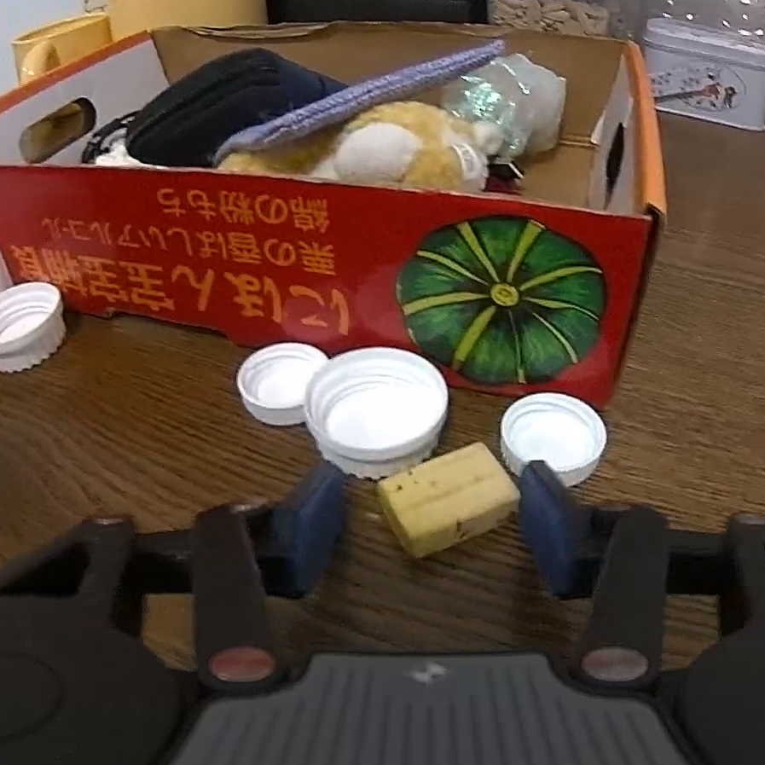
(1) With the small yellow block at pixel (x=448, y=498) as the fixed target, is the red cardboard box at pixel (x=277, y=259) moved down or up in the image?
a) up
b) down
Solution: b) down
(2) In this photo, with respect to the red cardboard box at pixel (x=277, y=259), does the small yellow block at pixel (x=448, y=498) appear left or right?
a) left
b) right
Solution: b) right
(3) Is the small yellow block at pixel (x=448, y=498) narrower than 6cm or not?
a) No
b) Yes
Solution: b) Yes
(4) depth relative to the camera, the small yellow block at pixel (x=448, y=498) vs the tin at pixel (x=712, y=84): farther or closer?
a) closer
b) farther
Solution: a) closer
(5) The tin at pixel (x=712, y=84) is fixed in place. Closer to the camera or farther from it: which way does the red cardboard box at pixel (x=277, y=259) have to go to reach it?
a) closer
b) farther
Solution: b) farther
(6) In comparison with the small yellow block at pixel (x=448, y=498), is the tin at pixel (x=712, y=84) positioned left or right in the photo?
a) right
b) left
Solution: a) right
(7) which way does the tin at pixel (x=712, y=84) move in the image to get to the small yellow block at pixel (x=448, y=498), up or down?
a) down
b) up
Solution: a) down
